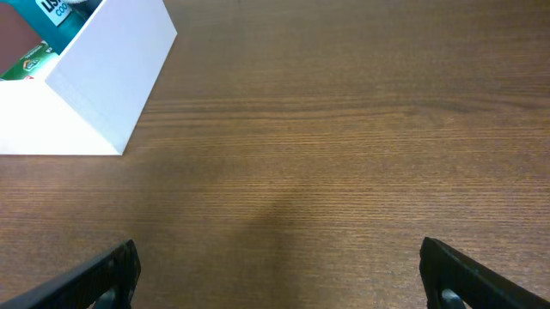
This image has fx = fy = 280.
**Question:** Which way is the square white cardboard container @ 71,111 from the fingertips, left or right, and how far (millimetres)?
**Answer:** 150 mm to the left.

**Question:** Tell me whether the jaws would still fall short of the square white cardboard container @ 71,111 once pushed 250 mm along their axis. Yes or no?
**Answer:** No.

